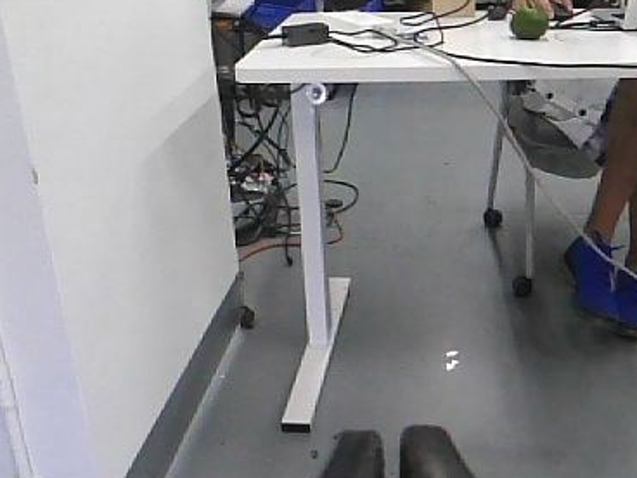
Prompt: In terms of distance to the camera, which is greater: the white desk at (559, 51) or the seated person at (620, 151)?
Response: I'd go with the seated person.

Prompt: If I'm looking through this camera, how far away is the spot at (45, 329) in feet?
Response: Somewhere near 4.2 ft.

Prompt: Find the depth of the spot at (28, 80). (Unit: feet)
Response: It's about 3.8 ft away.

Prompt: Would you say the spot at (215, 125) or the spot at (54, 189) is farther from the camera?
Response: The spot at (215, 125) is farther.

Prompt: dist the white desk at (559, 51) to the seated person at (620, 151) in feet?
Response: Just about 1.6 ft.

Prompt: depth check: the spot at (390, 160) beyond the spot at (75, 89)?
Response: Yes.

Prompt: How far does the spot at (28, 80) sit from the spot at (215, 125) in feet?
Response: My estimate is 2.8 ft.

